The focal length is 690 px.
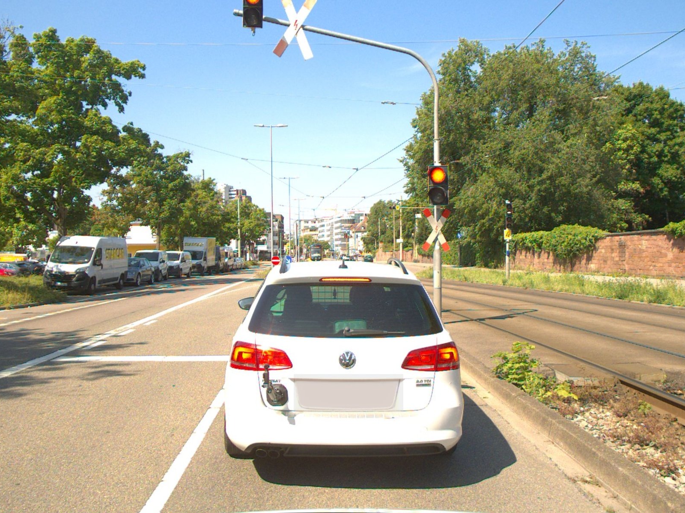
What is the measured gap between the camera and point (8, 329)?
15.0 meters

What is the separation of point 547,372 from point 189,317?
35.1 feet

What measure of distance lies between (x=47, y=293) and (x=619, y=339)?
21.7 meters

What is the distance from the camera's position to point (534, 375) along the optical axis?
747cm

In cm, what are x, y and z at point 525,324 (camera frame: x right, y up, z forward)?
(349, -124, 1329)

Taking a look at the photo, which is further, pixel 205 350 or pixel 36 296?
pixel 36 296

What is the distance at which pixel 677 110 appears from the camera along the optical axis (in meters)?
79.6

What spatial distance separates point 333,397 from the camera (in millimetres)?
4342

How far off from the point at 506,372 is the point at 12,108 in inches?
873

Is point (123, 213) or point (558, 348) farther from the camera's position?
point (123, 213)

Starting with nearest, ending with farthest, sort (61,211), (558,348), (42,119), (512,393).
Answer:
(512,393) → (558,348) → (42,119) → (61,211)

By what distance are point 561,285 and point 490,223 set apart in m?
31.7

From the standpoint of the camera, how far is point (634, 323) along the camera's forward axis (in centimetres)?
1320

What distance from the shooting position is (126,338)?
12674mm

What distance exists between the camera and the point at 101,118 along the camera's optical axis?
106ft

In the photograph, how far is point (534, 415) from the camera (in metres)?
6.40

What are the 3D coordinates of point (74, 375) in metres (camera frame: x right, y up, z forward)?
(-3.44, -1.46, 8.81)

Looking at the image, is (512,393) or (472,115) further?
(472,115)

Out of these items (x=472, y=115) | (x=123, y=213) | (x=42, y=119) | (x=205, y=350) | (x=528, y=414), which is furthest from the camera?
(x=472, y=115)

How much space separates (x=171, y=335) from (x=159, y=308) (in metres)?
7.11

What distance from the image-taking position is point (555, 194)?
51172 millimetres

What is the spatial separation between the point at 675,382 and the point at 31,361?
8.41 m

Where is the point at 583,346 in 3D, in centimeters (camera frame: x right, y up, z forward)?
(351, -125, 1013)
